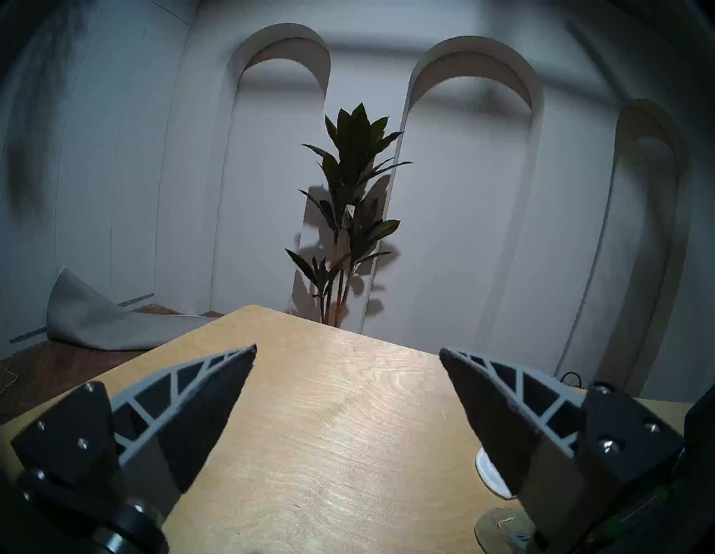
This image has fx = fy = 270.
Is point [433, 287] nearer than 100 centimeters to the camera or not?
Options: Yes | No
No
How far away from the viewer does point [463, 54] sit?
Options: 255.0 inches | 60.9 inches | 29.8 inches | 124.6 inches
60.9 inches
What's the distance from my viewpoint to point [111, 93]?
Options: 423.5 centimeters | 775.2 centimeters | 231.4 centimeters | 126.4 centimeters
126.4 centimeters
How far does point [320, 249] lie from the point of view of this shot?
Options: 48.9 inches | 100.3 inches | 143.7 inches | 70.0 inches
70.0 inches
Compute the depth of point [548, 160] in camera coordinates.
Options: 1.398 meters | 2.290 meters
1.398 meters
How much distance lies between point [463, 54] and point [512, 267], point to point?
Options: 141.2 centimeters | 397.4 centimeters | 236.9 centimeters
141.2 centimeters
